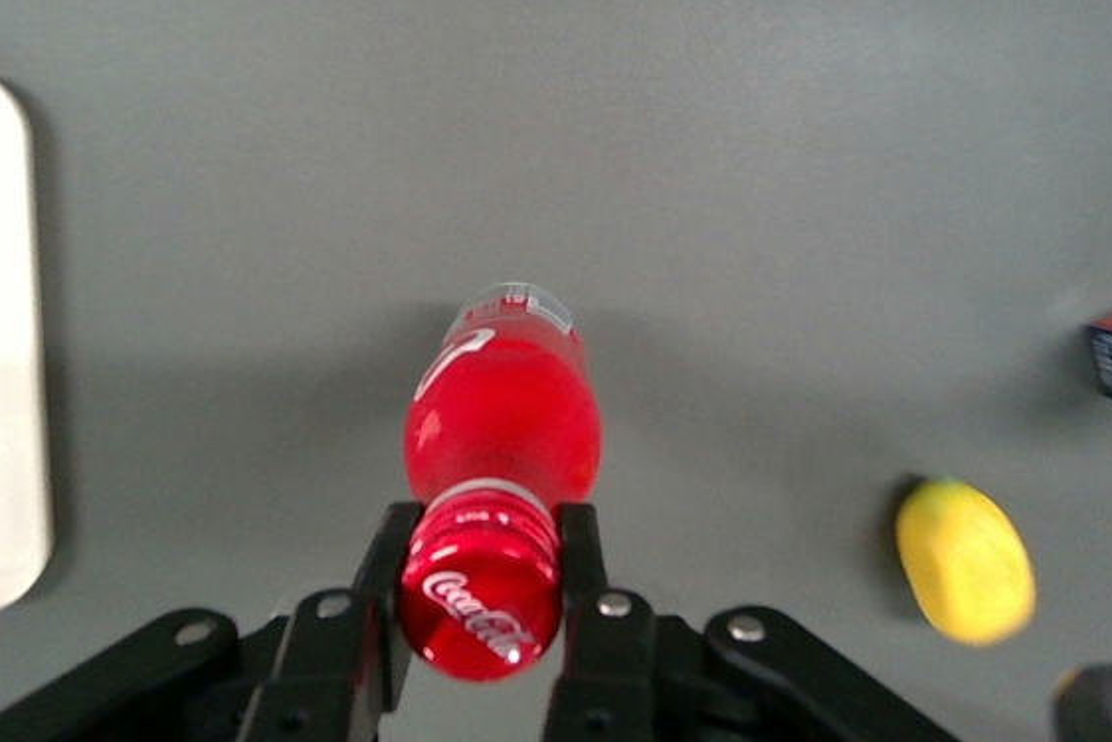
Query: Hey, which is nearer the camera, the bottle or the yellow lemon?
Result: The bottle.
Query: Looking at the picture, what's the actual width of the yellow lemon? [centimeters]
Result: 5.8 cm.
